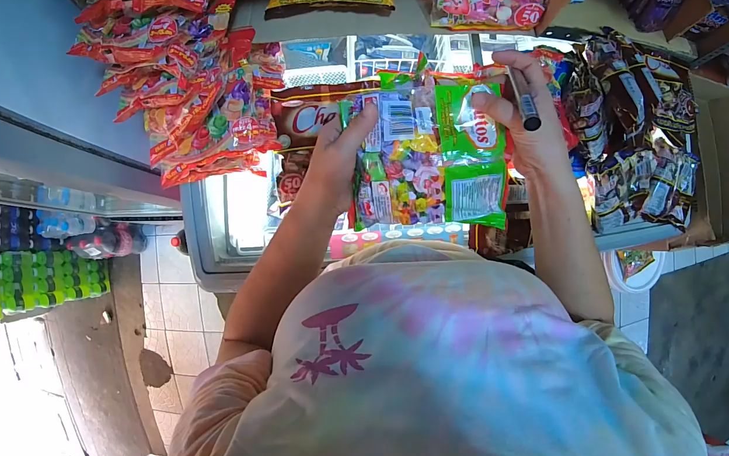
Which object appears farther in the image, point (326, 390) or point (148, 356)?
point (148, 356)

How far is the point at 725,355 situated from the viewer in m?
1.247

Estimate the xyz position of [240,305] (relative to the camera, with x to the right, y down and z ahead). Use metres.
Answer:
(-0.137, 0.085, 0.371)

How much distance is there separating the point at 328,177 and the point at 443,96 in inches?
5.34

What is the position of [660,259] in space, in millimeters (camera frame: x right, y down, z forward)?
(1056, 143, 970)

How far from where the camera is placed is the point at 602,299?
321 mm

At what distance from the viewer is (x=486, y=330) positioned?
0.240 meters

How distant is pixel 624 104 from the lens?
0.352 m

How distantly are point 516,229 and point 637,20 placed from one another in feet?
1.405

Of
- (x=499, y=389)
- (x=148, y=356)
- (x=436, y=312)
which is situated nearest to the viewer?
(x=499, y=389)

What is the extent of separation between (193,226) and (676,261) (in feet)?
6.534

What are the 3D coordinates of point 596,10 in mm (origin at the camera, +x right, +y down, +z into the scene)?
(362, -348, 407)

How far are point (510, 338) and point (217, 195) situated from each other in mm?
512

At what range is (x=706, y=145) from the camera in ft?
2.271

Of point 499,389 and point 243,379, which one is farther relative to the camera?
point 243,379

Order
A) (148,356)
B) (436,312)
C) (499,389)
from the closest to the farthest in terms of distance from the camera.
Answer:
1. (499,389)
2. (436,312)
3. (148,356)

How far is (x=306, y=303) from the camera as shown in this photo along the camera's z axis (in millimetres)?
286

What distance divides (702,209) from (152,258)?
1.833 metres

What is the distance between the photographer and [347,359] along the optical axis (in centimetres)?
23.5

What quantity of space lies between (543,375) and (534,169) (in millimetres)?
198

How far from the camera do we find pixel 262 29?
41.0cm

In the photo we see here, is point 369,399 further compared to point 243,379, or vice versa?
point 243,379

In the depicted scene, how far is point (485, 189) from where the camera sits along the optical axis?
0.350 meters
